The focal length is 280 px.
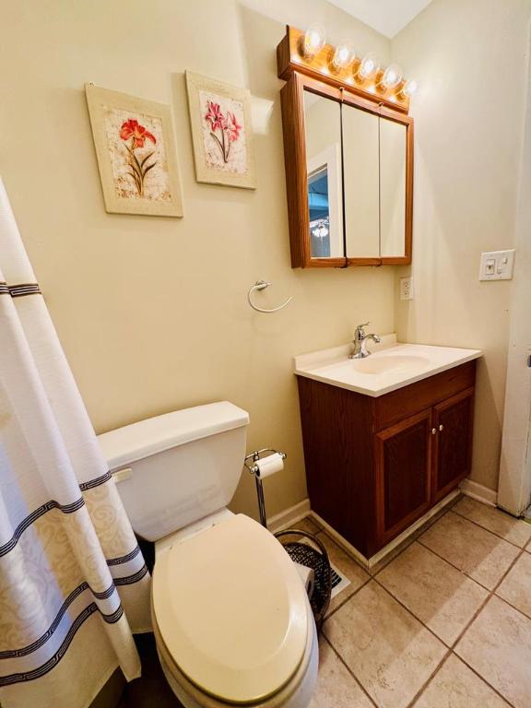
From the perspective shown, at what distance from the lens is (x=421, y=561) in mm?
1164

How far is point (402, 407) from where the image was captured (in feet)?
3.49

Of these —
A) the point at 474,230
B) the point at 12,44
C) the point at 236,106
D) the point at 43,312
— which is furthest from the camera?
the point at 474,230

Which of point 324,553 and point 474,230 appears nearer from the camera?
point 324,553

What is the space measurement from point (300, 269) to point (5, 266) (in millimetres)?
999

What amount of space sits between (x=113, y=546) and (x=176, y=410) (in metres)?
0.44

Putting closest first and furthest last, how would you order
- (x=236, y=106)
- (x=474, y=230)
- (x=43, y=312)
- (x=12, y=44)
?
(x=43, y=312)
(x=12, y=44)
(x=236, y=106)
(x=474, y=230)

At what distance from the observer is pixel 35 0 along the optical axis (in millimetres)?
729

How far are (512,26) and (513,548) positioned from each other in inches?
82.1

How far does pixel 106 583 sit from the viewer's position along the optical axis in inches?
26.2

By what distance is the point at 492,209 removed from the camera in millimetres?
1210

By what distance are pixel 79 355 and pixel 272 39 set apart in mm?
1377

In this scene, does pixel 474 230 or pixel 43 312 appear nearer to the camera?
pixel 43 312

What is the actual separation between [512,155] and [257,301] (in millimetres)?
1191

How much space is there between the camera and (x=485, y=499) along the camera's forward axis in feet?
4.70

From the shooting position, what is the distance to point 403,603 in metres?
1.02

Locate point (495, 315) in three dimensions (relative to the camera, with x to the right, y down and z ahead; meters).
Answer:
(1.05, -0.17, 1.26)

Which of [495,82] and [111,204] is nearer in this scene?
[111,204]

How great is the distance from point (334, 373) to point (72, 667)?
114 centimetres

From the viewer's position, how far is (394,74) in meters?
1.27

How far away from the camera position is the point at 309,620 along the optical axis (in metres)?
0.62

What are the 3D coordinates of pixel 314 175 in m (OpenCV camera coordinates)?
(0.21, -0.76, 1.18)

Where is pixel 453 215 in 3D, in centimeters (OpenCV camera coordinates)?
(90, -66, 133)
